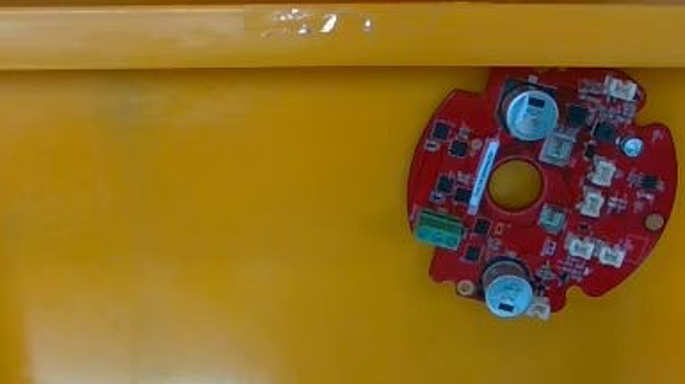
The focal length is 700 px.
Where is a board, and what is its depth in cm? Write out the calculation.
Pixel: (470, 166)
Endpoints: (406, 193), (675, 193)
Span in pixels = 675 − 406 = 269 px
Physical span ≈ 9.2 cm
Depth = focal length × physical span / span in pixels = 700 × 9.2 / 269 = 23.9 cm
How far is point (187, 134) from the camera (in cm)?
24.6
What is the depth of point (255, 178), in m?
0.252
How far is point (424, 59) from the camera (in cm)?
17.4
